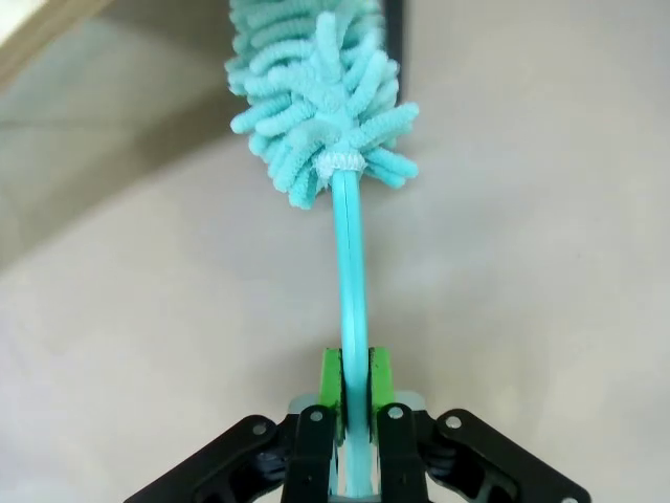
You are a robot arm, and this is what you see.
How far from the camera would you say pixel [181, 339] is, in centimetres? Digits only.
23.0

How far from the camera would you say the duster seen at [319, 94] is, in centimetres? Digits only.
13.6

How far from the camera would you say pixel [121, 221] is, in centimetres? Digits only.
24.2

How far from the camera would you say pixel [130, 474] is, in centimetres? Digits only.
25.1

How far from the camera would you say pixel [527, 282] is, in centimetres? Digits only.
17.6

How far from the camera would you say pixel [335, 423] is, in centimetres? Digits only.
9.6

